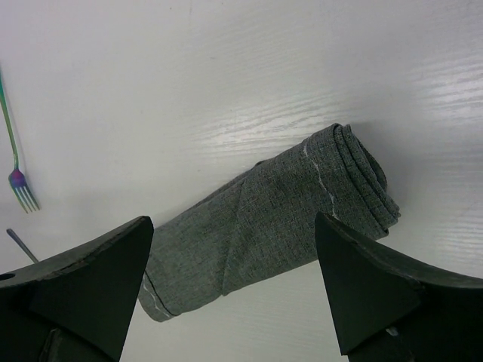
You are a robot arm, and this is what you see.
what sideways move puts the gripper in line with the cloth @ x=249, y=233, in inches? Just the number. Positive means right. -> +0.4
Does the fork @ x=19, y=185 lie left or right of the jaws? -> left
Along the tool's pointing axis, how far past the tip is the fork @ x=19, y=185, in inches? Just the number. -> 7.1
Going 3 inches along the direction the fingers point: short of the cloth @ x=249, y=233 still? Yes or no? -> no
